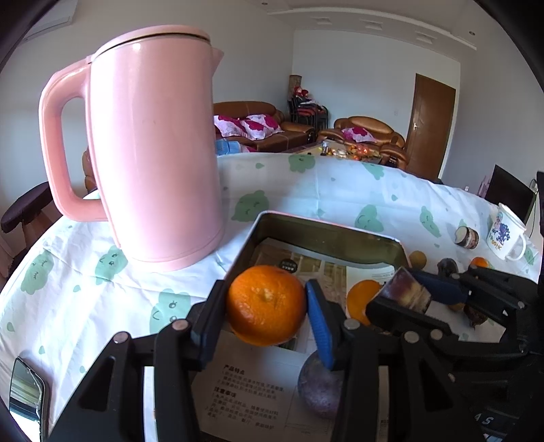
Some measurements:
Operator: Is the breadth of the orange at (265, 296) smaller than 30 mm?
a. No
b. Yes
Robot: a
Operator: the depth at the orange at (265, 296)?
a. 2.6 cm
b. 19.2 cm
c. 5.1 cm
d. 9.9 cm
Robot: d
